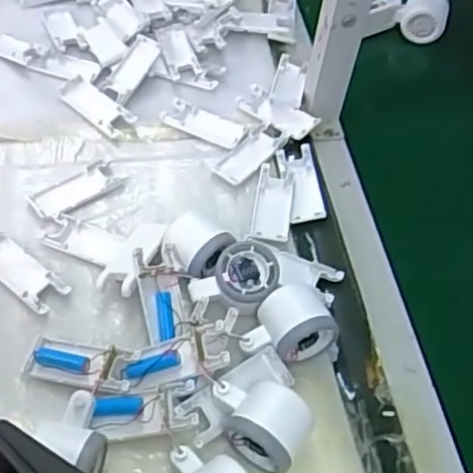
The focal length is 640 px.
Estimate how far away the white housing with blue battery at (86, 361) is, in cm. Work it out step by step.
Endpoints: (26, 369), (130, 382)
Actual span: about 9.3 cm
Apparent span = sqrt((130 - 26)^2 + (382 - 369)^2) = 105 px
Distance = focal length * actual span / apparent span = 640 * 9.3 / 105 = 56.7 cm
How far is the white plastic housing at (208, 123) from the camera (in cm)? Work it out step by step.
Endpoints: (165, 111), (240, 142)
Actual span: about 9.8 cm
Apparent span = sqrt((240 - 165)^2 + (142 - 111)^2) = 81 px
Distance = focal length * actual span / apparent span = 640 * 9.8 / 81 = 77.4 cm
